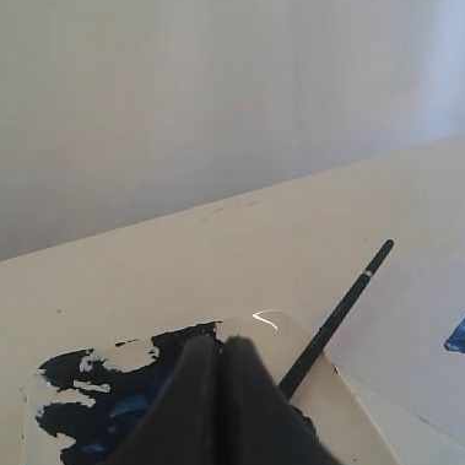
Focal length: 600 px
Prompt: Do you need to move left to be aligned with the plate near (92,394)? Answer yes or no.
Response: yes

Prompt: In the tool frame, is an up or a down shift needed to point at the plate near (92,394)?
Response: Down.

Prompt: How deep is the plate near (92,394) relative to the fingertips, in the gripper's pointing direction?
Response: Roughly 293 mm.

